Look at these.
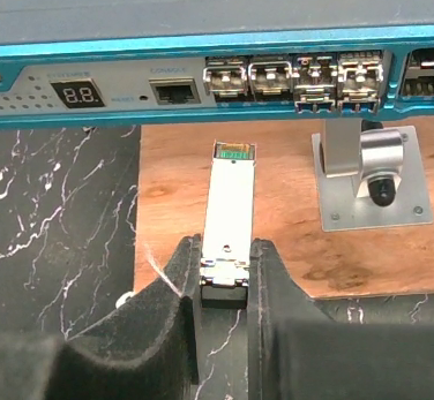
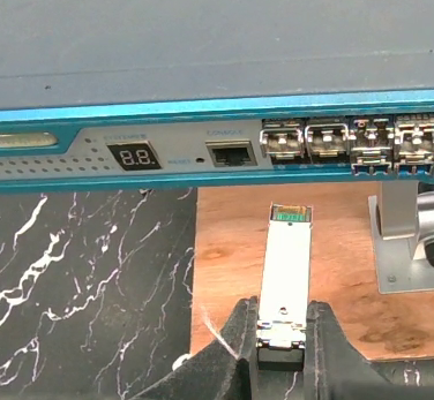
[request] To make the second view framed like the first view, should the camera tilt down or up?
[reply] down
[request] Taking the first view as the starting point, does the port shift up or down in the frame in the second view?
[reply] down
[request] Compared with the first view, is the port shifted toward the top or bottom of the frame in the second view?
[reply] bottom
